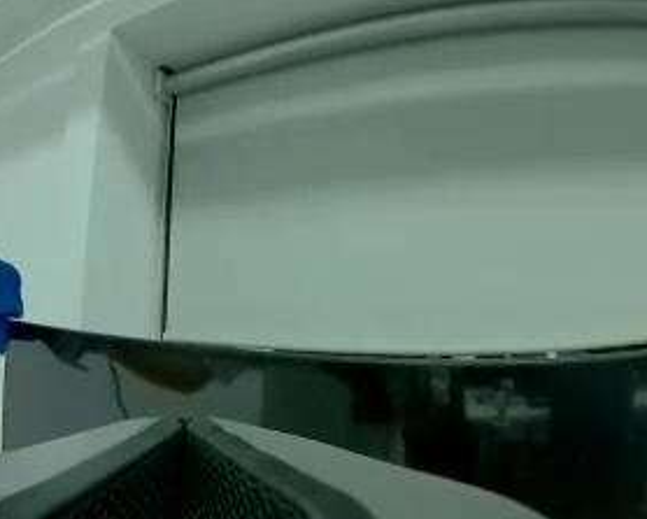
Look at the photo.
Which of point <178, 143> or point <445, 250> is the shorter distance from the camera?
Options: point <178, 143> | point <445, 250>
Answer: point <445, 250>
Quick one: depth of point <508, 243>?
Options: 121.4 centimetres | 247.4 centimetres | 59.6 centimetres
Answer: 59.6 centimetres
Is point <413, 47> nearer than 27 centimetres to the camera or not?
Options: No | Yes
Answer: No
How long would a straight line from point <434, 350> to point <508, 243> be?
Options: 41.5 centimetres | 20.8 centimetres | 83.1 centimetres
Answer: 20.8 centimetres
